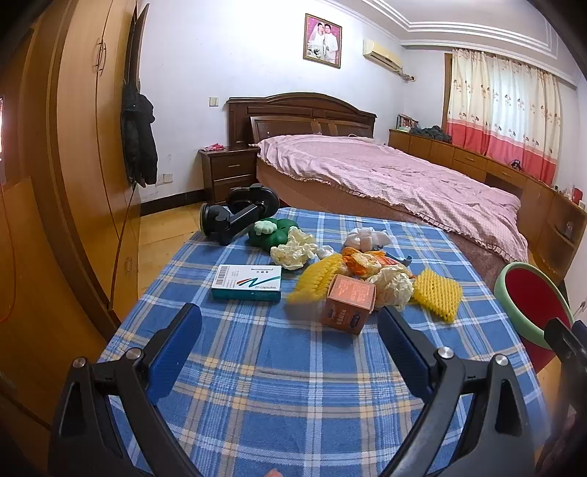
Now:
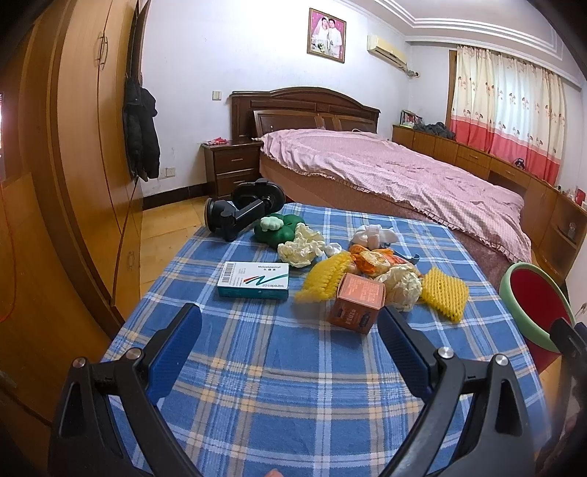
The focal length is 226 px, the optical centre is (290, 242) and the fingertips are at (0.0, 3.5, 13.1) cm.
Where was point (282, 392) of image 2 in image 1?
[273, 390]
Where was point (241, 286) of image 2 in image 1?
[234, 287]
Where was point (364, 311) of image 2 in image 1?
[354, 311]
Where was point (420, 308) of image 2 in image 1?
[412, 308]
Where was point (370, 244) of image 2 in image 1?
[362, 247]
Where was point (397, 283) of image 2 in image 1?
[387, 284]
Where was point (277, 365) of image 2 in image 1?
[268, 364]
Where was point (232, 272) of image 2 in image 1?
[226, 275]
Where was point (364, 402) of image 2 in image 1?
[355, 401]
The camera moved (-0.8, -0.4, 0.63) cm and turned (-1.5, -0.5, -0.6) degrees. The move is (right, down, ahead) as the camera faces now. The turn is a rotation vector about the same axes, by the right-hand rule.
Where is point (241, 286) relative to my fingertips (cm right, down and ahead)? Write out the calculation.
Same point in image 1: (234, 287)
Lens distortion: small
With the camera's turn undone = (234, 287) rotated by (1.5, 0.5, 0.6) degrees = (236, 280)
Shift in y = 280 - 286 = -6 px, too small to triangulate
Depth by eye ≈ 26.4 cm
Right of the camera ≈ -6.0 cm
Down from the camera ≈ 5.2 cm
From the fingertips = (right, down, depth) - fingertips = (-6.0, 5.2, 26.4) - (0.0, 3.5, 13.1) = (-6.0, 1.7, 13.3) cm
Is that point where the fingertips would close? no
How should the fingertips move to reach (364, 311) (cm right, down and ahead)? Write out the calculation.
Same point in image 1: (354, 311)
Lens distortion: small
With the camera's turn undone = (354, 311) rotated by (1.5, 0.5, 0.6) degrees = (355, 305)
Shift in x = 355 - 364 = -9 px, too small to triangulate
Depth by eye ≈ 21.5 cm
Right of the camera ≈ 7.5 cm
Down from the camera ≈ 7.0 cm
From the fingertips = (right, down, depth) - fingertips = (7.5, 7.0, 21.5) - (0.0, 3.5, 13.1) = (7.5, 3.5, 8.4) cm
Is that point where the fingertips would close? no
